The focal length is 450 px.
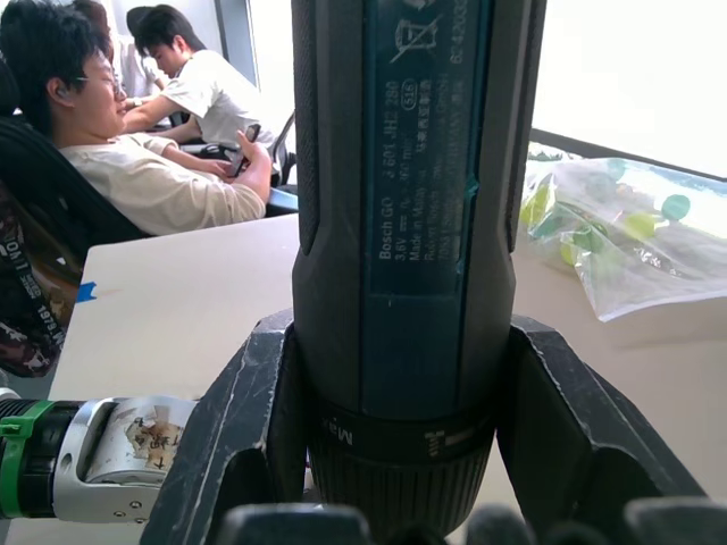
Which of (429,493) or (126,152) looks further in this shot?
(126,152)

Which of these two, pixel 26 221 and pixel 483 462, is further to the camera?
pixel 26 221

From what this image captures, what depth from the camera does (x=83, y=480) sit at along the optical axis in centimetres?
19.7

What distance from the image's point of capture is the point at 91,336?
42.5cm

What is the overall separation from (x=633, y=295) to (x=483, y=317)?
40.5 cm

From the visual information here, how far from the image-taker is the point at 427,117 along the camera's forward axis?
0.186 feet

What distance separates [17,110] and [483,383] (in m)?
1.08

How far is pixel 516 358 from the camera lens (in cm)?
7.4

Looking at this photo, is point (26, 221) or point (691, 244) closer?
point (691, 244)

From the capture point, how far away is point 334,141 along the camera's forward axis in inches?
2.34

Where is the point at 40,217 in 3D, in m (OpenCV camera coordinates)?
(-0.643, -0.107, 0.867)

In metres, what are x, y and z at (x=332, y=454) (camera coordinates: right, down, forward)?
(-0.006, 0.032, 0.077)

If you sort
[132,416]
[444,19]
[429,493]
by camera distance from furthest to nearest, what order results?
[132,416], [429,493], [444,19]

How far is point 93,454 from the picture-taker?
0.21 m

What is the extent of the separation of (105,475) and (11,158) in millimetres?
839

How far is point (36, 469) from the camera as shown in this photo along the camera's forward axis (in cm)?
19.5

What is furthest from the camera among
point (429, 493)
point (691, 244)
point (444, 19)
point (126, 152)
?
point (126, 152)

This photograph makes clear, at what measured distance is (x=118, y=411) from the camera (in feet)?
0.73

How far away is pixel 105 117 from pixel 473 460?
1031 millimetres

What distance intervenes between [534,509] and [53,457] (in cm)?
21.6

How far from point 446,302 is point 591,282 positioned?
0.42 m

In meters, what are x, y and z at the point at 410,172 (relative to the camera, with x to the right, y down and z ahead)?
(0.006, -0.013, 0.058)

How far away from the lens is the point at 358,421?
2.77 inches
